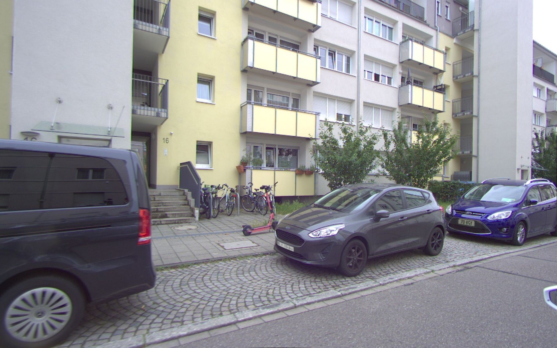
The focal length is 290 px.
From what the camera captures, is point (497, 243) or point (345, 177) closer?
point (497, 243)

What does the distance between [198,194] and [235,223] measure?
245 cm

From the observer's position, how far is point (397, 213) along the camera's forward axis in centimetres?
540

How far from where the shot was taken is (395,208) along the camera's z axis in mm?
5740

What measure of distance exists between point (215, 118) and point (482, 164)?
1818cm

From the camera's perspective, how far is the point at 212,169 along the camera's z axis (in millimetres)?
12514

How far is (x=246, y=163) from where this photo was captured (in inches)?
488

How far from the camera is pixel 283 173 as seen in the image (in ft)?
44.2

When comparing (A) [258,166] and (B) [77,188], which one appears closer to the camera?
(B) [77,188]

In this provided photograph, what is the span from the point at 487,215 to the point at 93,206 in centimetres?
858

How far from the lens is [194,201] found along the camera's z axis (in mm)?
9093

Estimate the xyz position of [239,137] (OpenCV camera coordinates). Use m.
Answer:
(-1.88, -1.70, 13.14)

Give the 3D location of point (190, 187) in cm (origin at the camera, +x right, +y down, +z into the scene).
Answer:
(-302, 38, 961)

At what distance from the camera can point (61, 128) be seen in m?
6.67

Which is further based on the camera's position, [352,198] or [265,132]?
[265,132]

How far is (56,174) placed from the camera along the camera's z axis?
8.35 ft

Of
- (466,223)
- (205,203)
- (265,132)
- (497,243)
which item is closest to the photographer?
(497,243)

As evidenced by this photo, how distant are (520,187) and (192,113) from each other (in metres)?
11.5

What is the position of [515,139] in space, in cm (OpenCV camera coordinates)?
(1525, -232, 1858)

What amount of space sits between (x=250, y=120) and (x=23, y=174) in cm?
1032

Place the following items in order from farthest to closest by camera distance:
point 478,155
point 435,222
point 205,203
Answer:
point 478,155
point 205,203
point 435,222

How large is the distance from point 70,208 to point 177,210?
246 inches

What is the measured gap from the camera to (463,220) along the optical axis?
7652 mm
